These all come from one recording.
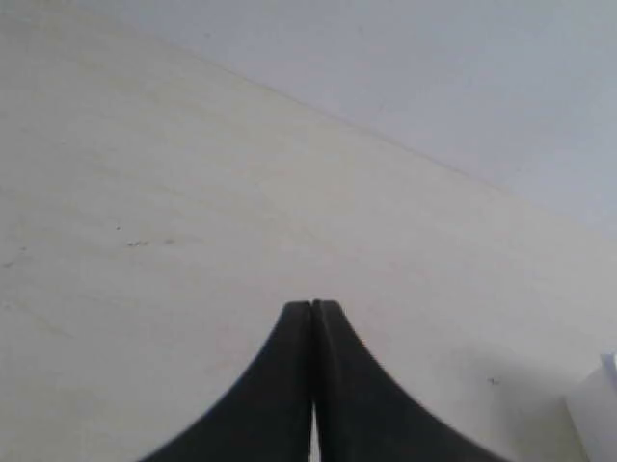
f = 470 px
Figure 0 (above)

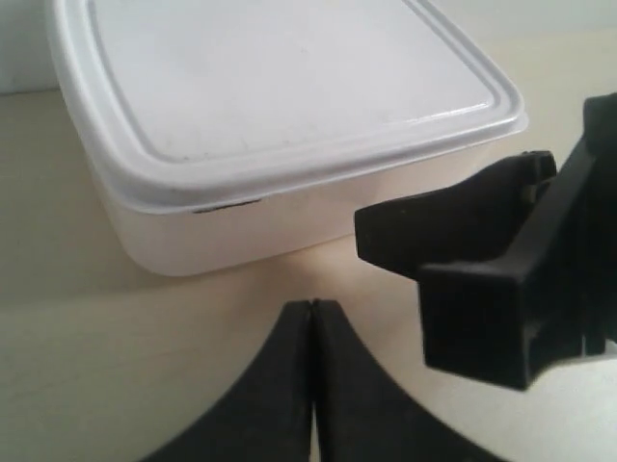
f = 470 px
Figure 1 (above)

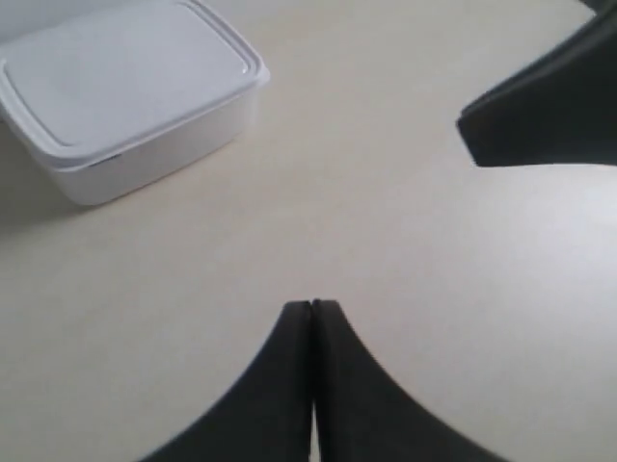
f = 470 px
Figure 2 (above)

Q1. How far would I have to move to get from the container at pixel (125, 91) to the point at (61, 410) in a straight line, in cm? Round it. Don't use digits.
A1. twenty-one centimetres

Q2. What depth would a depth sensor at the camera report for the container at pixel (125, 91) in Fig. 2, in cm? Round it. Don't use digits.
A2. thirty-four centimetres

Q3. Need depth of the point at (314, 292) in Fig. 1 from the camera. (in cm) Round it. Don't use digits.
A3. twenty-one centimetres

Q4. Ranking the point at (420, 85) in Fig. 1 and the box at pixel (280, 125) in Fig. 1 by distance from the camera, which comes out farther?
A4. the point at (420, 85) in Fig. 1

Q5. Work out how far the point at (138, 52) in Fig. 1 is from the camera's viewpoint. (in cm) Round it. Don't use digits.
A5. eighteen centimetres

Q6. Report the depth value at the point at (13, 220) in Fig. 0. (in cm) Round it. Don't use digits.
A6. thirty-two centimetres

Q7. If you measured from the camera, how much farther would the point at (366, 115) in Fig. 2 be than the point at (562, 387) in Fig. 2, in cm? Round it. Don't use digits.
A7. thirteen centimetres

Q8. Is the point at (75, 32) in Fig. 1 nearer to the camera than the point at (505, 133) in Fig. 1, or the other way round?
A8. the point at (75, 32) in Fig. 1

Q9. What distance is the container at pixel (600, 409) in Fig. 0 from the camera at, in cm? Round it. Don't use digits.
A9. forty centimetres

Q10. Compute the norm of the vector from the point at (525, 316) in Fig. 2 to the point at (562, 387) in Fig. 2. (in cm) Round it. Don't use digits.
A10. five centimetres

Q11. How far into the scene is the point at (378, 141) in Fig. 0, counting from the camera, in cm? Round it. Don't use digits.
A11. seventy centimetres

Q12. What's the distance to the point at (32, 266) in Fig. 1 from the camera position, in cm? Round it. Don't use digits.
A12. eighteen centimetres

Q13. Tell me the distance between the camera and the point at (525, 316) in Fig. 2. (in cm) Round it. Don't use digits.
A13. thirty-six centimetres

